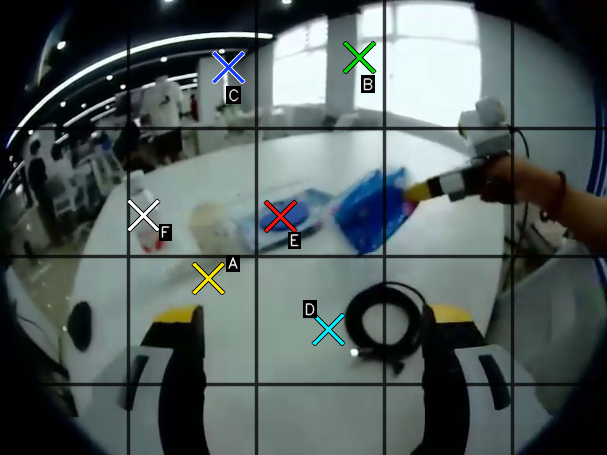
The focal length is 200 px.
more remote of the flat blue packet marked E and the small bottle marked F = The flat blue packet.
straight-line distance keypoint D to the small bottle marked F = 0.279 meters.
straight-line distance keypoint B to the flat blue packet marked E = 2.981 meters.
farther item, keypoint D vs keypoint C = Keypoint C.
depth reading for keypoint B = 2.092 meters.
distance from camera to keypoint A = 0.273 meters.
